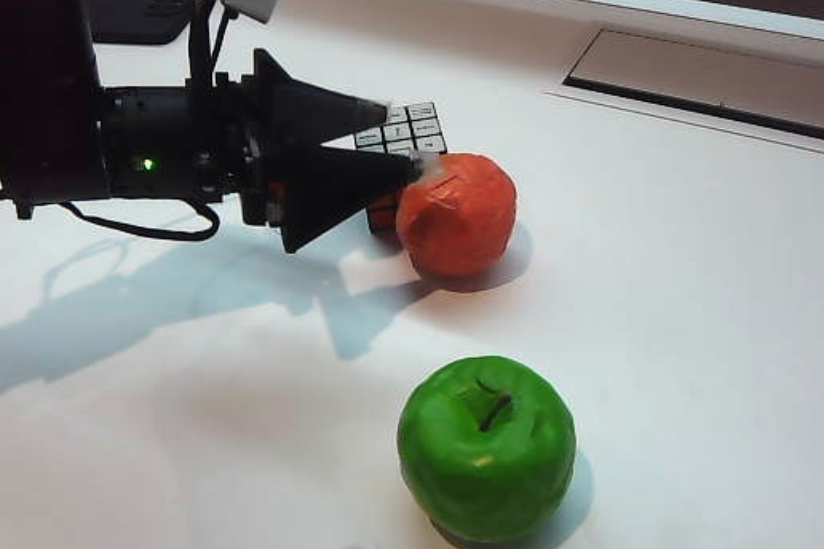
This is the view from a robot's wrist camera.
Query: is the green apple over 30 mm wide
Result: yes
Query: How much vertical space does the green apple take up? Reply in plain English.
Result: As it sits, the green apple is 73 mm tall.
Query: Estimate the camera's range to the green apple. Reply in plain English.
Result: The green apple is at a depth of 304 mm.
